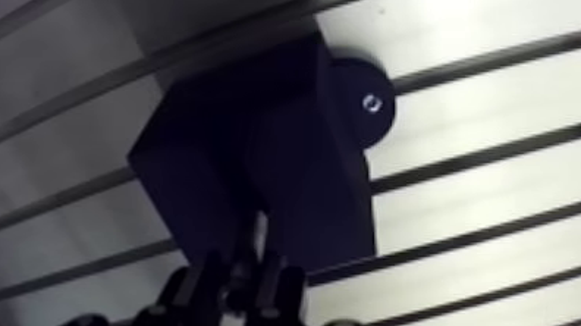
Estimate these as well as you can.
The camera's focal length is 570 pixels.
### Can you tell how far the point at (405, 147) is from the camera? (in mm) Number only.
274

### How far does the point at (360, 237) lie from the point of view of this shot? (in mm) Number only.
215

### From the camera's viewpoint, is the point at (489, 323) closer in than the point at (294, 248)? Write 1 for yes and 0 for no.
0

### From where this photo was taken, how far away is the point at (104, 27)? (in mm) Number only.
250

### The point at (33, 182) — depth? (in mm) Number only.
296

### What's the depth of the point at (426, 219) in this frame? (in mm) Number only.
295

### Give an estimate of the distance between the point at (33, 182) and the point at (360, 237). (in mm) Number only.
192

